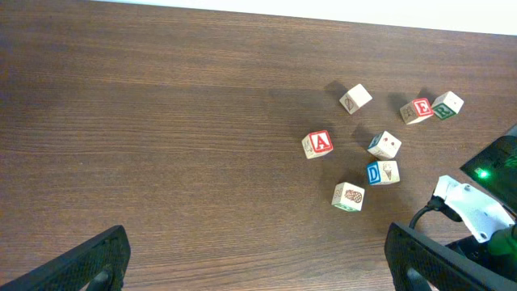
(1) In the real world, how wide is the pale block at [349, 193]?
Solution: 38 mm.
